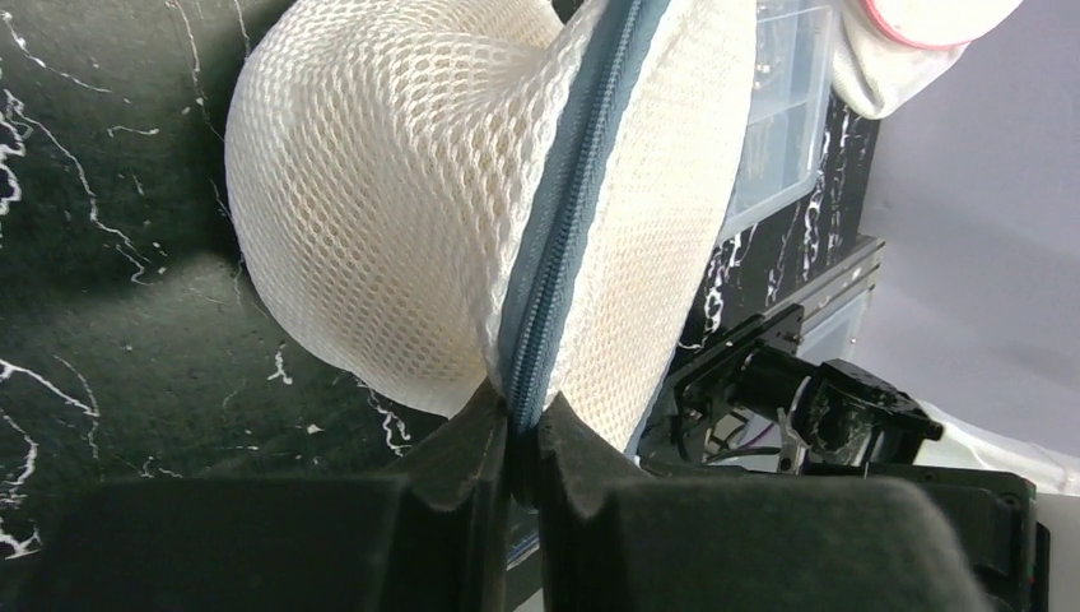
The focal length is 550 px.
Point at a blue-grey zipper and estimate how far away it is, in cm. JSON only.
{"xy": [586, 130], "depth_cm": 10.3}
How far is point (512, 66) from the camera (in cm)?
12.3
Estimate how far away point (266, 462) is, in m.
0.239
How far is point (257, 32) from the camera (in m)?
0.186
